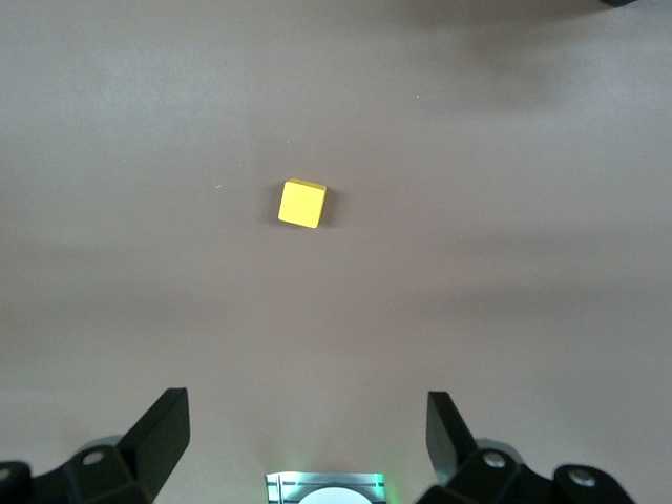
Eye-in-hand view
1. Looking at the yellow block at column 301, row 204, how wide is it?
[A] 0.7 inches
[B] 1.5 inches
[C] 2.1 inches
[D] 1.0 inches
C
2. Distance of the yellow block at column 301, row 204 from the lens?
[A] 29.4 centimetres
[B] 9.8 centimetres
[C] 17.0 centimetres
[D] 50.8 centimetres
D
